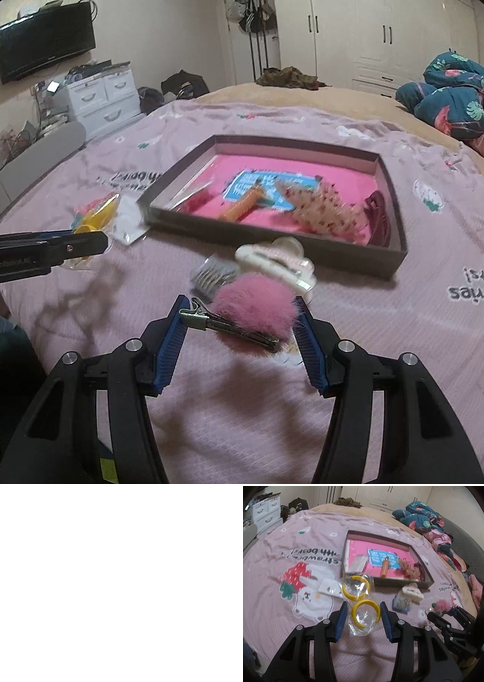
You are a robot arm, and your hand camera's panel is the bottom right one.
[request] Please tell me the depth of the shallow box at 429,582 as seen from the camera.
[reply] 9.6 inches.
[request] Checking: how far is the orange clip at 384,568 from my camera right now?
[reply] 10.0 inches.
[request] Compared with the white earring card at 330,588, is the spot at pixel 305,533 closer to the camera?
[reply] No.
[request] What's the distance from my viewpoint to the spot at pixel 382,587?
[reply] 9.1 inches.
[request] From the viewpoint of this shot, is the spot at pixel 354,577 under 3 inches away?
[reply] No.
[request] Give me the depth of the spot at pixel 364,605.
[reply] 4.3 inches.
[request] If I'm looking through this camera, how far away is the spot at pixel 314,565?
[reply] 8.6 inches.
[request] how far away is the spot at pixel 313,627 from the camera in this shot
[reply] 2.7 inches.
